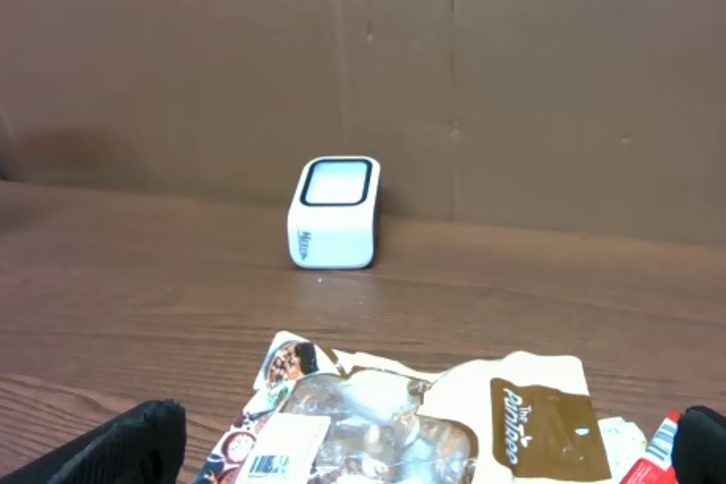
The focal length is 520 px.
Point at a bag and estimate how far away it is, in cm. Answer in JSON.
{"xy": [405, 440], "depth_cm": 30.2}
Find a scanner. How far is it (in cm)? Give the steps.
Location: (336, 214)
Edge pixels: (288, 212), (378, 212)
Apparent span = 378 − 288 = 90 px
Real span ≈ 9.4 cm
Distance from the camera = focal length × real span ÷ apparent span = 520 × 9.4 ÷ 90 = 54.3 cm
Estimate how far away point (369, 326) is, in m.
0.45
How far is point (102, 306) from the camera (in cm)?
48.8
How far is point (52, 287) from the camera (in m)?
0.52
